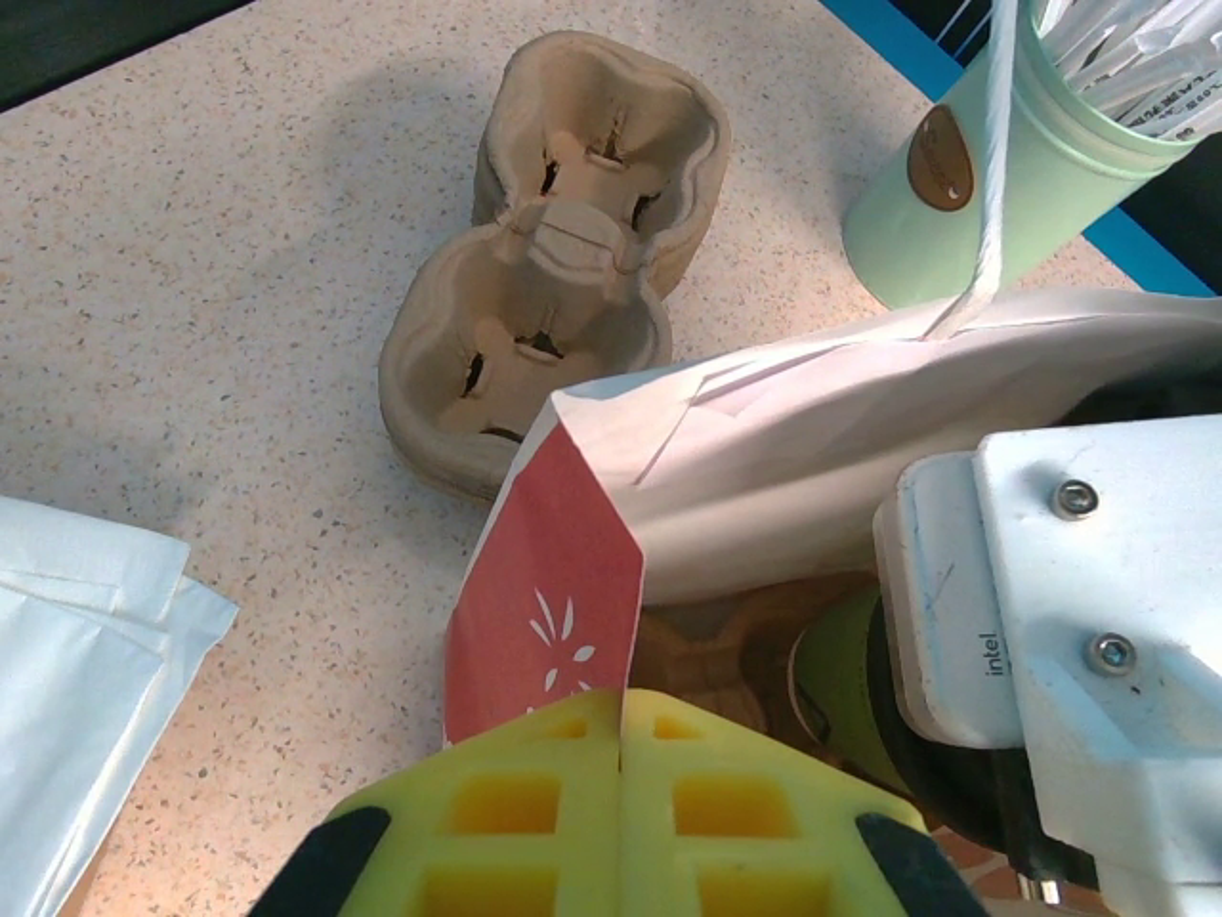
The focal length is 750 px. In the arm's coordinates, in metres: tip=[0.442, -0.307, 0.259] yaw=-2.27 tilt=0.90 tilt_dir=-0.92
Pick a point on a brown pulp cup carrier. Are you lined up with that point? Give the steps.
Brown pulp cup carrier: at (604, 148)
Going straight down, the gripper lands at: (469, 756)
Gap right in the image ≈ 0.039 m
Gap up in the image ≈ 0.276 m
Image right, in the arm's axes = (cos(yaw), sin(yaw)) = (cos(-2.27), sin(-2.27)) = (-0.644, -0.765)
Image up, in the arm's axes = (-sin(yaw), cos(yaw)) = (0.765, -0.644)
Move = gap right × image right + gap up × image up = 0.039 × (-0.644, -0.765) + 0.276 × (0.765, -0.644) = (0.186, -0.208) m
New position = tip + move = (0.442, -0.307) + (0.186, -0.208) = (0.628, -0.515) m
Distance to move = √(0.186² + (-0.208)²) = 0.279 m
Lined up (within 0.02 m)? 0.279 ≥ 0.02, so no
